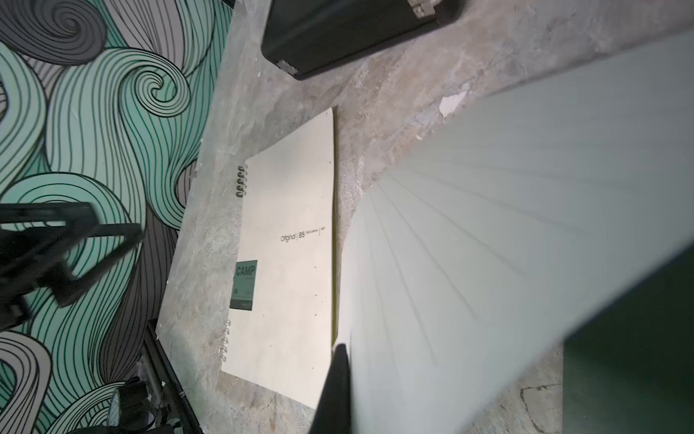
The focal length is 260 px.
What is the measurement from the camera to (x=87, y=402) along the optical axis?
0.540 meters

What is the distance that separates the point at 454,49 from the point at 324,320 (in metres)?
0.240

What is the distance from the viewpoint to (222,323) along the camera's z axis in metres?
0.367

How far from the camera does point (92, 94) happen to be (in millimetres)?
490

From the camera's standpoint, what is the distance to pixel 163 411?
412mm

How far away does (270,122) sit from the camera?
0.384 m

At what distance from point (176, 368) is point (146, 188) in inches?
13.88

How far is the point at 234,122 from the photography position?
47.0cm

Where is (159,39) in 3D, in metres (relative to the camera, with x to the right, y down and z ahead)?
(-0.401, -0.355, 0.548)

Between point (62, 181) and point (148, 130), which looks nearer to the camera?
point (62, 181)

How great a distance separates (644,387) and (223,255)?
1.413ft

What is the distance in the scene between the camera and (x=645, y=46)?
0.134m

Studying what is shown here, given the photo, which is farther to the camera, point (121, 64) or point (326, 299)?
point (121, 64)

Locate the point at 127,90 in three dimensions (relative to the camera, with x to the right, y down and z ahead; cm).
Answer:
(-44.8, -24.1, 52.4)

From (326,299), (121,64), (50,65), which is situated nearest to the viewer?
(326,299)

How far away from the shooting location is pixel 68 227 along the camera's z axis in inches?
6.24

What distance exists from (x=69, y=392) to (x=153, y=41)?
678 mm

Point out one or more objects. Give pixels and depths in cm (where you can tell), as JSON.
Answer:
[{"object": "beige notebook", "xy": [289, 261], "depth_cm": 29.2}, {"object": "curled lined page", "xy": [491, 220]}, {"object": "dark green notebook", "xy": [645, 342], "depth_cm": 11.6}]
